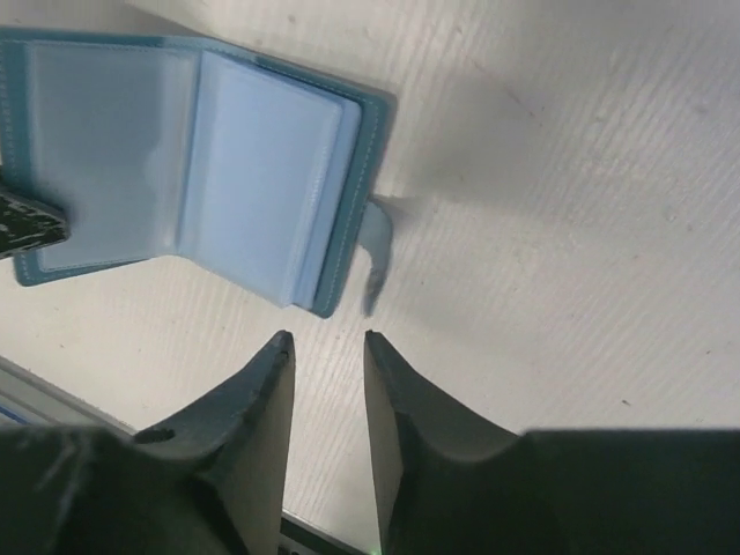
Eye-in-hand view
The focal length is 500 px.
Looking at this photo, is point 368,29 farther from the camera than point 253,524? Yes.
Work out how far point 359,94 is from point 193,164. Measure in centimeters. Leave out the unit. 7.9
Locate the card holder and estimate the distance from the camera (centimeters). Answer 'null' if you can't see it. 259,174, 20.7 cm
